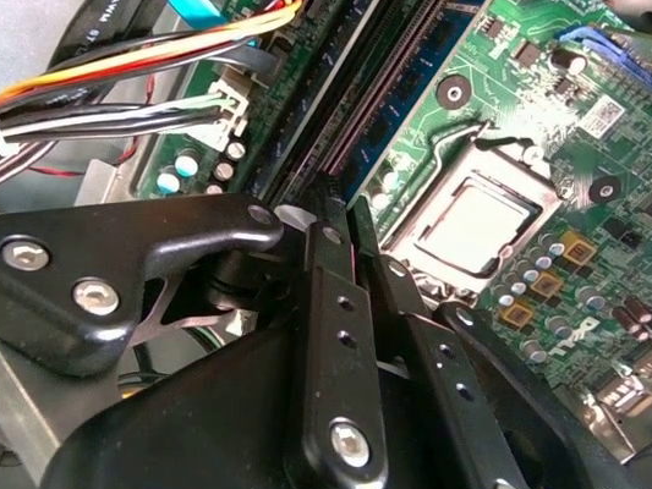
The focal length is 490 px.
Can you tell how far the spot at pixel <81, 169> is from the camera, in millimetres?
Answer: about 185 millimetres
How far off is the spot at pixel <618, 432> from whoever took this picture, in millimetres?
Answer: about 246 millimetres
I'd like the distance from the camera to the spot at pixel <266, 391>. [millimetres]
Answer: about 77 millimetres
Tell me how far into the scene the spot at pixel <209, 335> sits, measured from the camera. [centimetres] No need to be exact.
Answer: about 21 centimetres
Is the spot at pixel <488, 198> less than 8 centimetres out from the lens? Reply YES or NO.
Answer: NO
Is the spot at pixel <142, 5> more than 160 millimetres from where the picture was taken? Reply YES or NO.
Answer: NO
